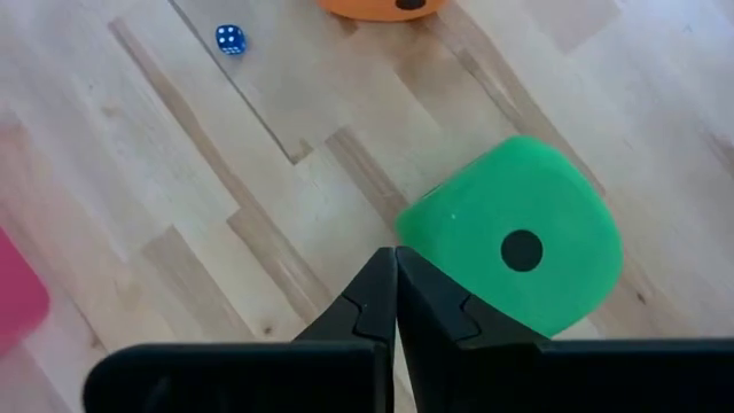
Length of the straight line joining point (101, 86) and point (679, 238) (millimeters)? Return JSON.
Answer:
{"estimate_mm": 380}
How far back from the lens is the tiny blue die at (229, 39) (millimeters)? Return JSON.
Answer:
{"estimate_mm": 233}
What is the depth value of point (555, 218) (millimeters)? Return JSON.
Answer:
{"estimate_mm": 151}
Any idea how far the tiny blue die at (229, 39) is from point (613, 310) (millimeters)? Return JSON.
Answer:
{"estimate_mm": 288}
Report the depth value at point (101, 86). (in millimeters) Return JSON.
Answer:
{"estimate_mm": 250}
